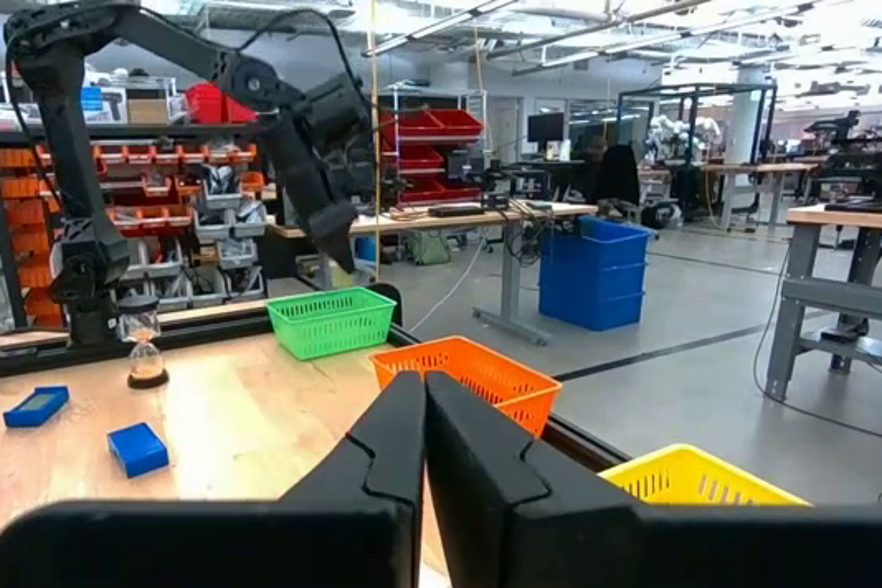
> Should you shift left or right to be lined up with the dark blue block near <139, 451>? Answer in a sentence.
With the gripper as reference, the dark blue block near <139, 451> sits to the left.
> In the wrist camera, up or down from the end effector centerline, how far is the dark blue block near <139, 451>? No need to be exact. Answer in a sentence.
The vertical component of the dark blue block near <139, 451>'s offset from the gripper axis, in the wrist image, is 217 mm down.
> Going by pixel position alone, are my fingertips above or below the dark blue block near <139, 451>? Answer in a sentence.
In the photo, the fingertips are above the dark blue block near <139, 451>.
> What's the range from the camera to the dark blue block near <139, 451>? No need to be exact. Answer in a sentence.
From where the picture was taken, the dark blue block near <139, 451> is about 449 mm away.
